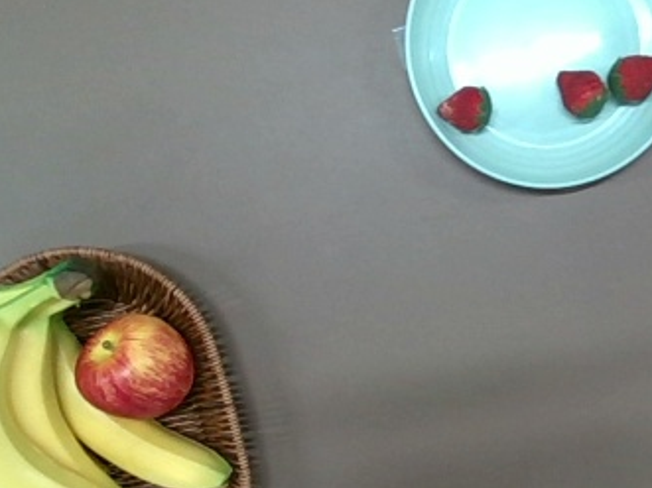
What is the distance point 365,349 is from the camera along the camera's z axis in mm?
577

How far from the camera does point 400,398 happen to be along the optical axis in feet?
1.881

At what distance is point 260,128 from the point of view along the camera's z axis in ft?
1.913

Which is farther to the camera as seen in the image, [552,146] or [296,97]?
[296,97]

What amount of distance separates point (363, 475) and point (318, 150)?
249 mm

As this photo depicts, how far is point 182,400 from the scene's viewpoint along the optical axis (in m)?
0.569

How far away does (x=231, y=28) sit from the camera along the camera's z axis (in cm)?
58.3

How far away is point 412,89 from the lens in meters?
0.562

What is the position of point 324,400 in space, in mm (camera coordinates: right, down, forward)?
(-1, 120, 585)

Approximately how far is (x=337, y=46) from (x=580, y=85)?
0.176 meters

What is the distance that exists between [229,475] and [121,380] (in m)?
0.107

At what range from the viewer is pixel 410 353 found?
570mm

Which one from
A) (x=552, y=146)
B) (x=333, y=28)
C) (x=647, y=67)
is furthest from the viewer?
(x=333, y=28)

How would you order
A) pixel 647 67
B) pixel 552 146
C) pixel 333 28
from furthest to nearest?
1. pixel 333 28
2. pixel 552 146
3. pixel 647 67

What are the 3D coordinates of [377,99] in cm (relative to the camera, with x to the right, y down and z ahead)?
(3.9, -10.4, 56.6)

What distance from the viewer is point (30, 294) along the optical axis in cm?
53.0

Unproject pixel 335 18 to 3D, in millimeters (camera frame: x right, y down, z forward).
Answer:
(9, -161, 569)

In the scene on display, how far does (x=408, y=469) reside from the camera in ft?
1.886

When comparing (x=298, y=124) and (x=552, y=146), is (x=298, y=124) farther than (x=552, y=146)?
Yes

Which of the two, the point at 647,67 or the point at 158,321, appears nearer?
the point at 647,67

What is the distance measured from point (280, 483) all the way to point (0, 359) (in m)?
0.218

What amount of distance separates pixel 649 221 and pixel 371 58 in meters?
0.234

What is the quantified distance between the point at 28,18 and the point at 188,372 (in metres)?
0.285
